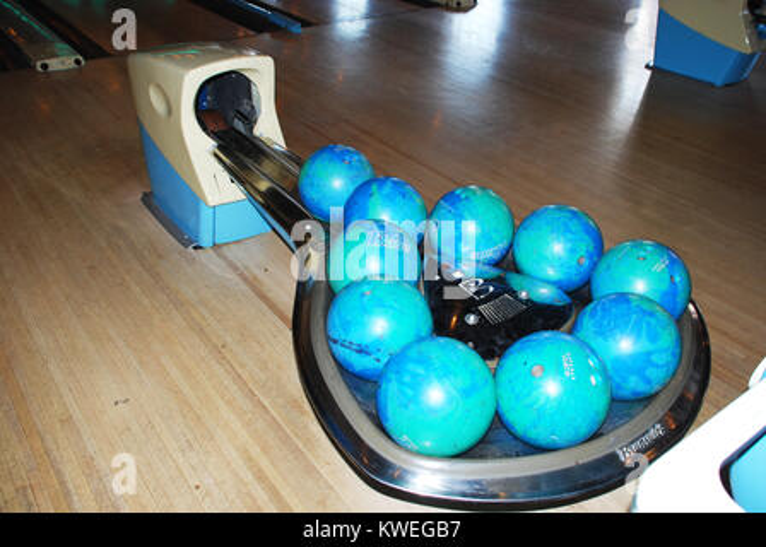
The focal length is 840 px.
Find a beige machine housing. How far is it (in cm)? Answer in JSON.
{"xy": [178, 111], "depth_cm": 219.7}
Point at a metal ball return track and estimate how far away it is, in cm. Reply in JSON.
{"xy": [500, 448], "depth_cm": 164.2}
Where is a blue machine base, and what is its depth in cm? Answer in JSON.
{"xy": [192, 207], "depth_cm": 232.7}
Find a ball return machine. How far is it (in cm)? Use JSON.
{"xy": [257, 194], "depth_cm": 216.8}
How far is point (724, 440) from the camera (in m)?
1.24
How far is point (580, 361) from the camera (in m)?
1.57
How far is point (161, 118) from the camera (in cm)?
229.9
